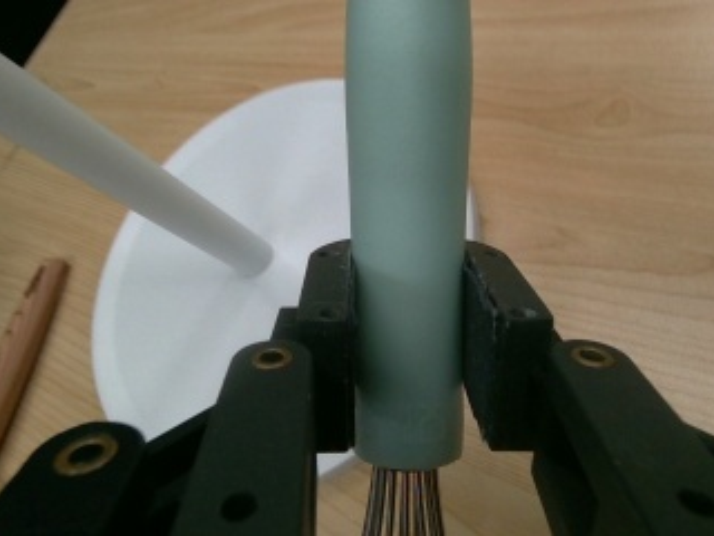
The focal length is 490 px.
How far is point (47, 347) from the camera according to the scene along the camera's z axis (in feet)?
0.954

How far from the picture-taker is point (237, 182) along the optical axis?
0.865ft

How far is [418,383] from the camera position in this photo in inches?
3.58

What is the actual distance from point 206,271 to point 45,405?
12.3 cm

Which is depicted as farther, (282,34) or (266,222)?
(282,34)

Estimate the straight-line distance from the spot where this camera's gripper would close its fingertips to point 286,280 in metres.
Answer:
0.121

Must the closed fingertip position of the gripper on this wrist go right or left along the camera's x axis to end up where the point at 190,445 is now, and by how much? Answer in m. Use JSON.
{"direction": "left", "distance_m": 0.036}

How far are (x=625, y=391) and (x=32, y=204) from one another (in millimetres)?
406

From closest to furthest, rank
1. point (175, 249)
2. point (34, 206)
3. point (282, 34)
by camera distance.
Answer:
point (175, 249) < point (282, 34) < point (34, 206)

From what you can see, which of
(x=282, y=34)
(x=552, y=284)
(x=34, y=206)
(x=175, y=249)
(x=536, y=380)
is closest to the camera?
(x=536, y=380)

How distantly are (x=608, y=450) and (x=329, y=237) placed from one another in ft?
0.583

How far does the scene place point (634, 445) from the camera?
2.12 inches

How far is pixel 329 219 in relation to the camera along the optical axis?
22.7 centimetres

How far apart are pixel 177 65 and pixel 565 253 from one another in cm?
29.8

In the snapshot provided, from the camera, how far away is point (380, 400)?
93 millimetres

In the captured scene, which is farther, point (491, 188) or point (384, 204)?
point (491, 188)

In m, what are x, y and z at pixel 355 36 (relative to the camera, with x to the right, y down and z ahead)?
(0.000, -0.041, 0.085)

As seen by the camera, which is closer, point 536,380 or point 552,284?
point 536,380

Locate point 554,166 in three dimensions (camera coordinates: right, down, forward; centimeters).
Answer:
(8.3, -4.3, 20.0)

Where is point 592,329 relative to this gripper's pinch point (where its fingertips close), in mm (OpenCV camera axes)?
(71, 16, 59)

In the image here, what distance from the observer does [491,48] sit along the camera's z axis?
238 millimetres

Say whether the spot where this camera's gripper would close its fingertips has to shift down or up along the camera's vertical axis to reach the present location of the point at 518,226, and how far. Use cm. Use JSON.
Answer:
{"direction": "up", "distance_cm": 2.3}

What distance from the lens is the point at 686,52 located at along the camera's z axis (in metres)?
0.195

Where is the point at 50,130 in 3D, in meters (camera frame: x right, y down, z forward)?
(-0.090, -0.040, 0.144)

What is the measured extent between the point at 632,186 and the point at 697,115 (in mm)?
38

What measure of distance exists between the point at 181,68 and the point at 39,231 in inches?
5.90

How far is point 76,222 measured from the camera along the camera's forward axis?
1.064 feet
